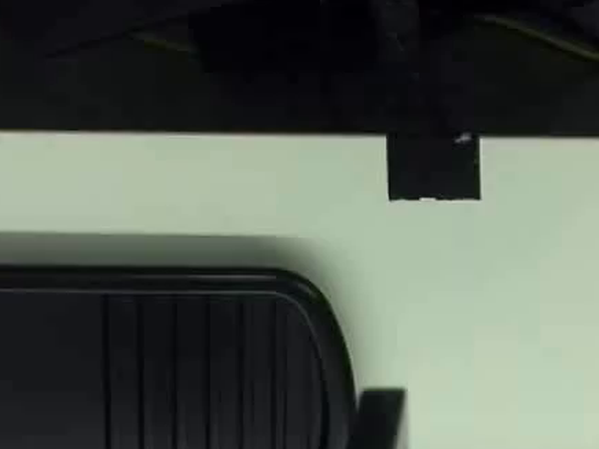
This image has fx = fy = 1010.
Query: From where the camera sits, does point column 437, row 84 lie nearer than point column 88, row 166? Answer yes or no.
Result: No
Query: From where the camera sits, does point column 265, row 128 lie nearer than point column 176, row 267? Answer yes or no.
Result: No
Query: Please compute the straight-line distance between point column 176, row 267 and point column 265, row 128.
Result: 0.8 meters
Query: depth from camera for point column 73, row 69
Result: 1.4 meters
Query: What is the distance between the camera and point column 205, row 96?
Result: 1.3 meters
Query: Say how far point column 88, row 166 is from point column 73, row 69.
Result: 0.8 meters
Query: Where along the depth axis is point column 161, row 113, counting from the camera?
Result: 1.3 meters
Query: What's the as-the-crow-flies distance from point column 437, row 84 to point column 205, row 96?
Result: 0.3 meters
